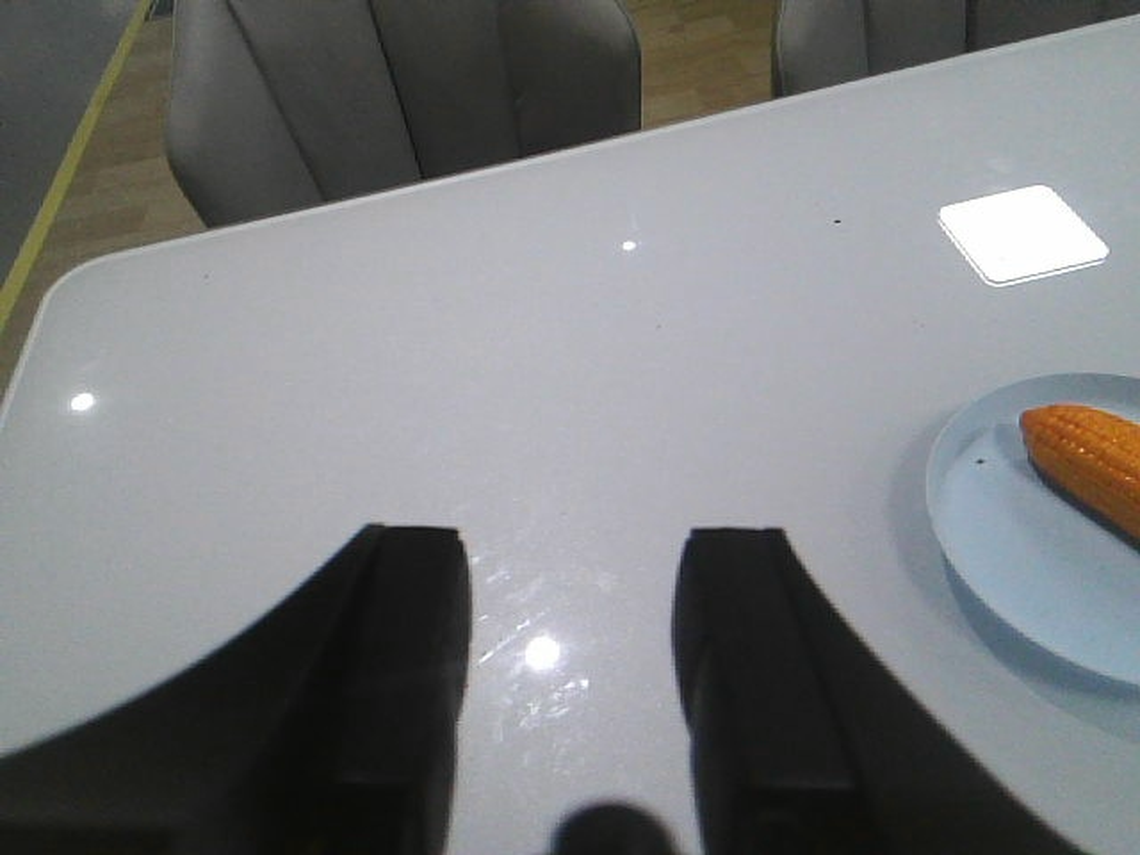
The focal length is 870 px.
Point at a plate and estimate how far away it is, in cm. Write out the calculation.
Location: (1051, 570)
Edge pixels: (934, 529), (1105, 529)
Span in pixels = 1105 - 934 = 171 px
Actual span: about 8.6 cm
Distance from the camera = focal length * actual span / span in pixels = 870 * 8.6 / 171 = 43.8 cm
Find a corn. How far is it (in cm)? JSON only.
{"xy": [1082, 446], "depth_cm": 44.4}
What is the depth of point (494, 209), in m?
0.73
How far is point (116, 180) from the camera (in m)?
2.52
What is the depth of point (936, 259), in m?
0.61
